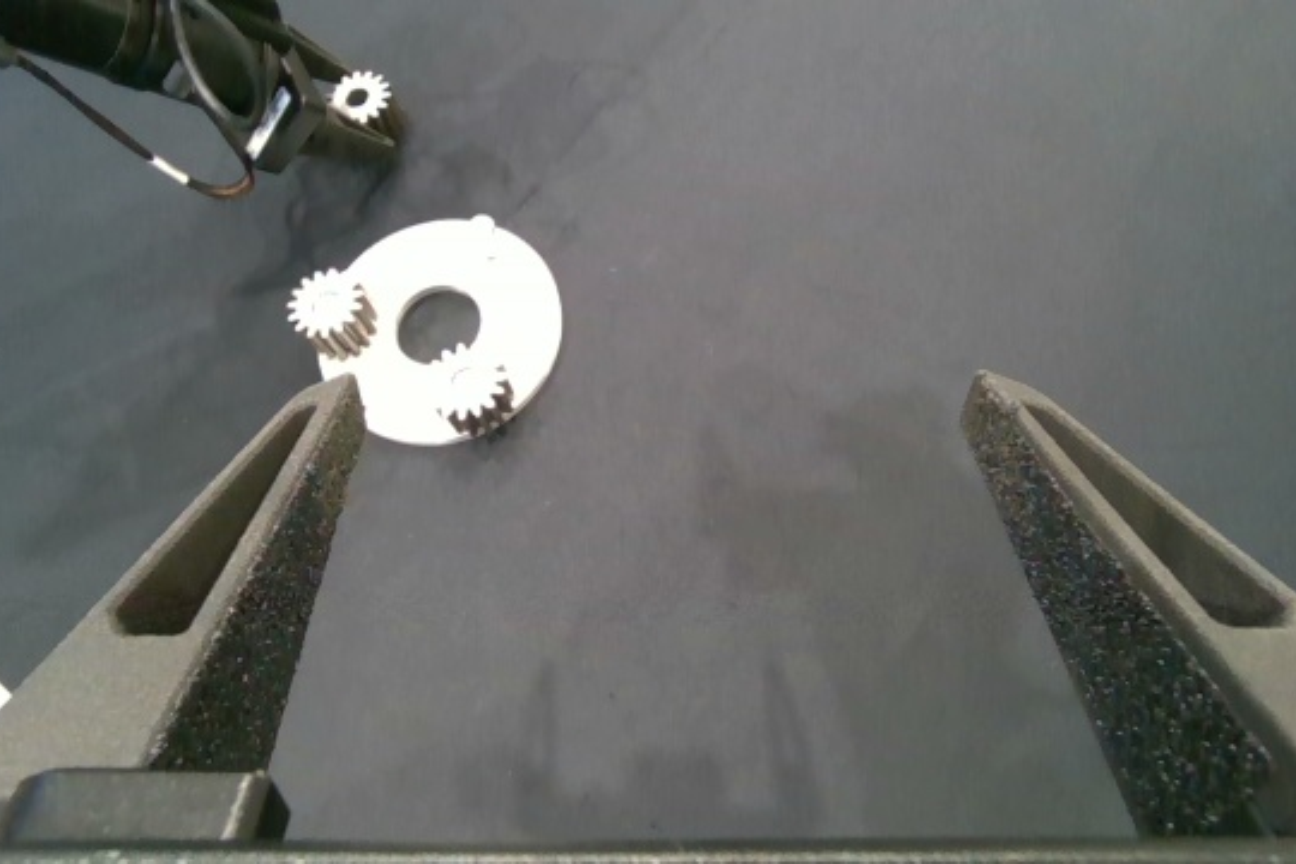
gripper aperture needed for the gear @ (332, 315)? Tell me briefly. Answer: 0.048 m wide.
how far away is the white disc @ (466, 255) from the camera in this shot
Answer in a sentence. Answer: It's about 0.444 m away.
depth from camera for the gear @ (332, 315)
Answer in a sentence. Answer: I'd estimate 0.418 m.
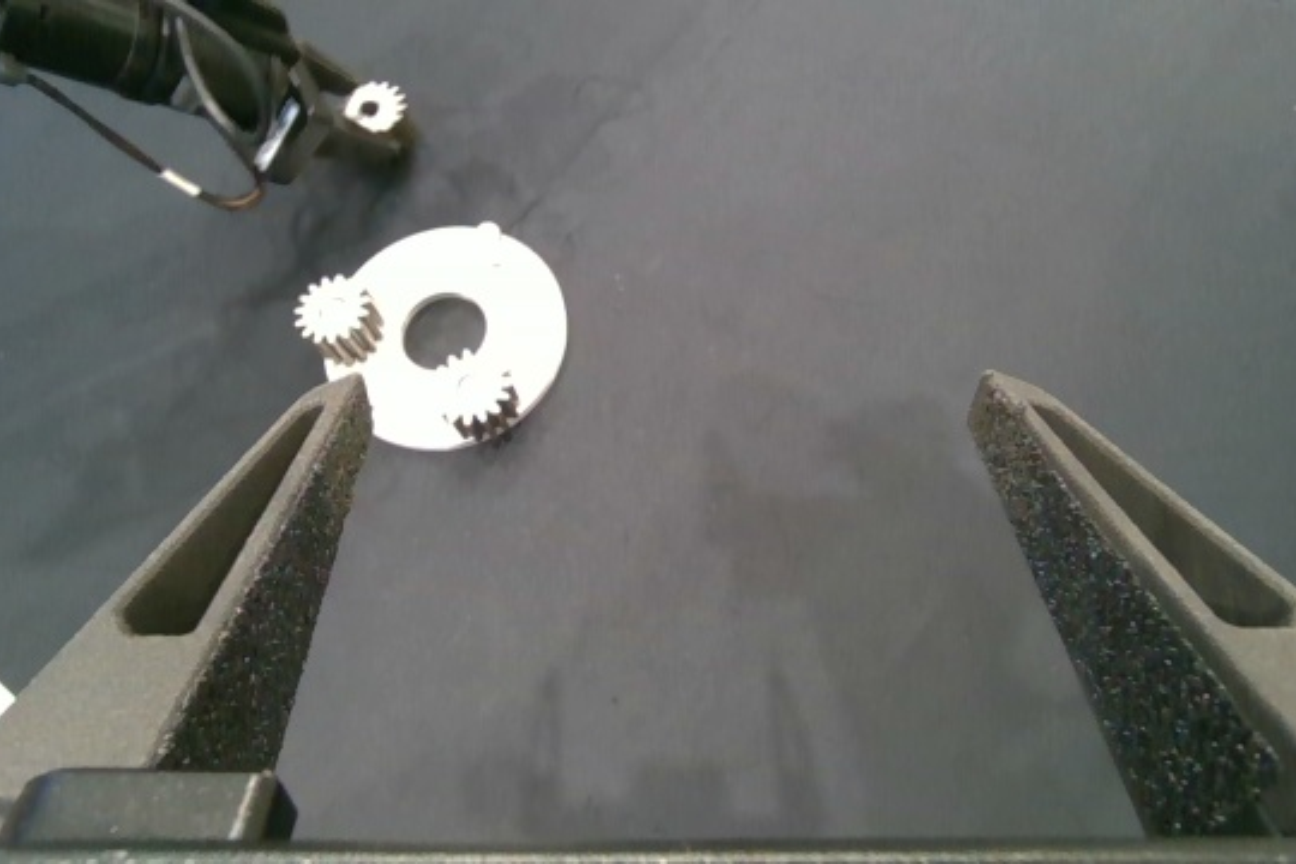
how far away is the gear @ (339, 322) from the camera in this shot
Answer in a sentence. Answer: It's about 0.422 m away.
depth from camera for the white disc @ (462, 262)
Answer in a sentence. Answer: I'd estimate 0.449 m.
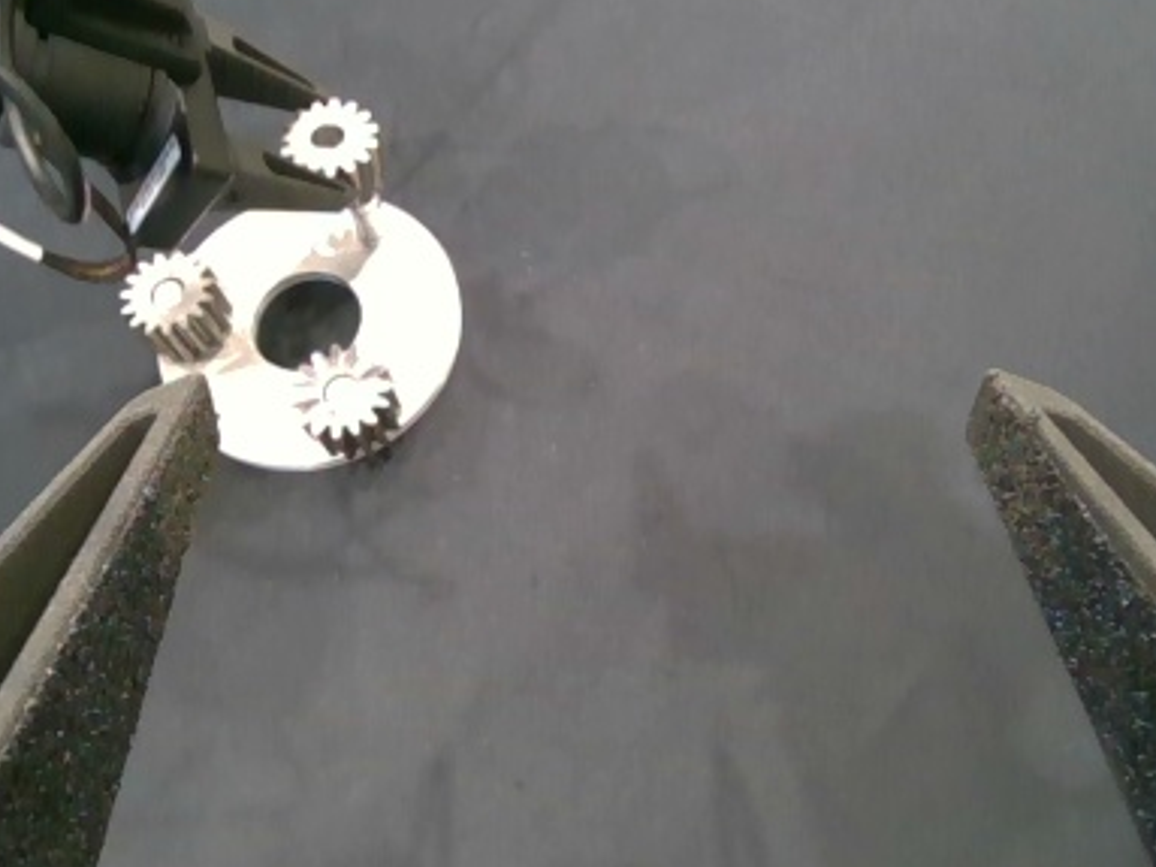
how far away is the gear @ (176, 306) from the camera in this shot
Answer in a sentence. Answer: It's about 0.399 m away.
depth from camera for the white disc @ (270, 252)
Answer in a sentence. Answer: I'd estimate 0.452 m.
